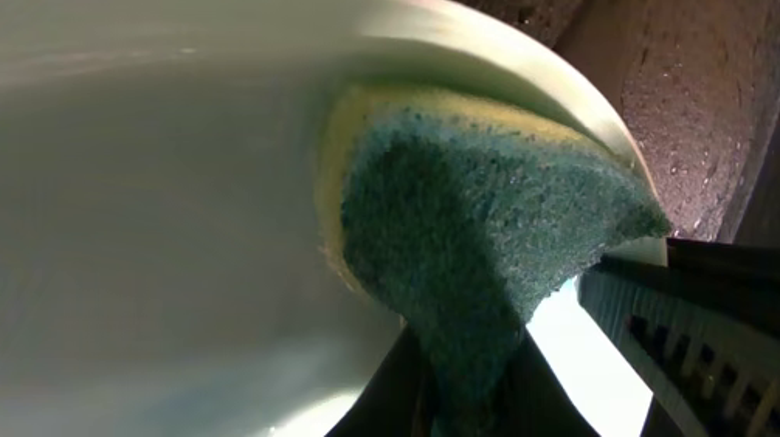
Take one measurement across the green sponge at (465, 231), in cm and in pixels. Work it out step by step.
Physical span ≈ 4.3 cm
Edges: (330, 110), (541, 300)
Span in pixels = √((541 - 330)² + (300 - 110)²) = 284 px
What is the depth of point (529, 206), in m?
0.07
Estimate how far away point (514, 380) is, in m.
0.07
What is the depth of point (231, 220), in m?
0.07
